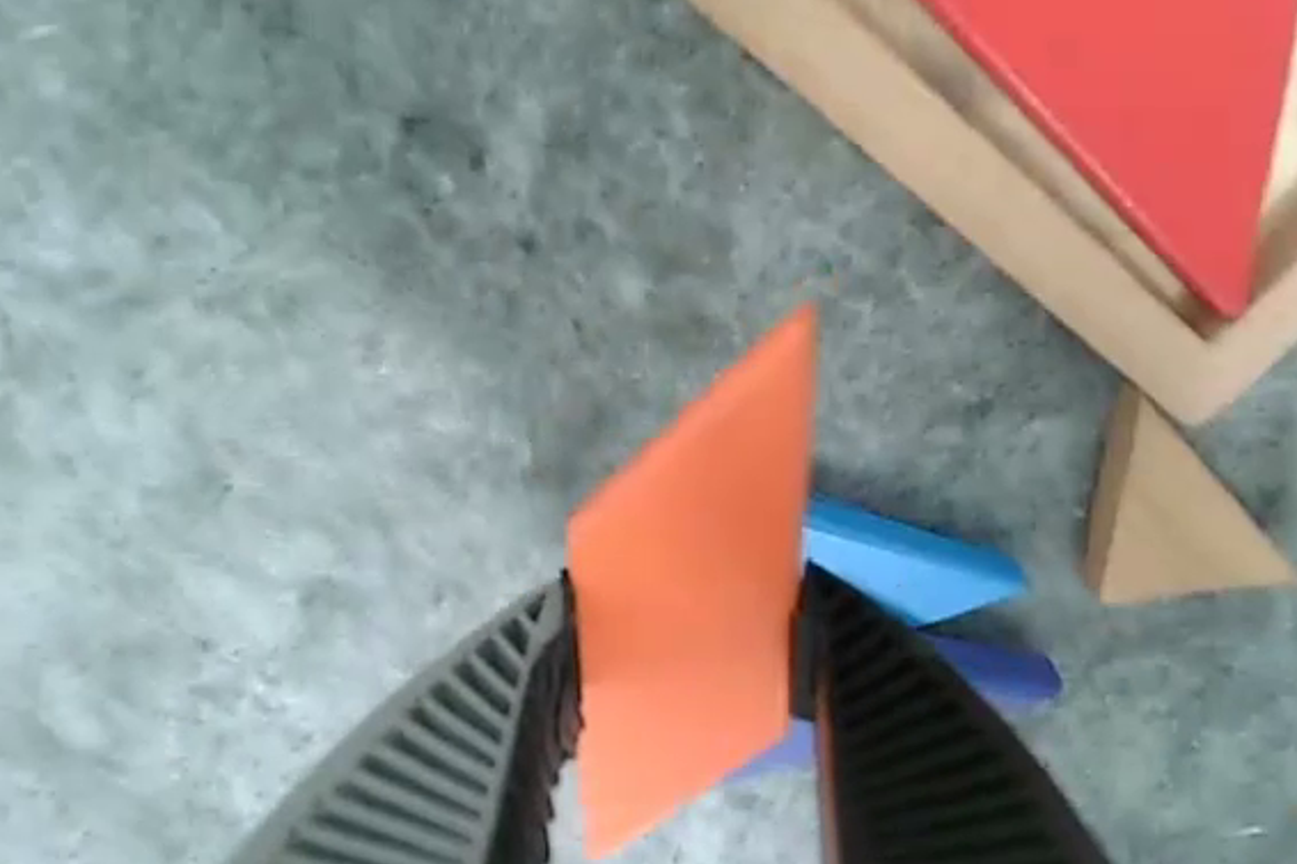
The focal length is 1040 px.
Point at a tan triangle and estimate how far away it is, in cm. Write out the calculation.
Pixel: (1162, 525)
Edges: (1090, 583), (1214, 477)
Span in pixels = √((1214 − 1090)² + (583 − 477)²) = 163 px
Physical span ≈ 2.4 cm
Distance from the camera = focal length × physical span ÷ span in pixels = 1040 × 2.4 ÷ 163 = 15.3 cm
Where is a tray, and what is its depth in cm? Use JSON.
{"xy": [945, 143], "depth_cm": 12.5}
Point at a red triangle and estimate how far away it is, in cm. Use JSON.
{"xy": [1105, 63], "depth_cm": 11.8}
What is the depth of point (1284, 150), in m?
0.128
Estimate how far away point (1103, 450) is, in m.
0.158
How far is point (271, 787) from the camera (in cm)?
18.4
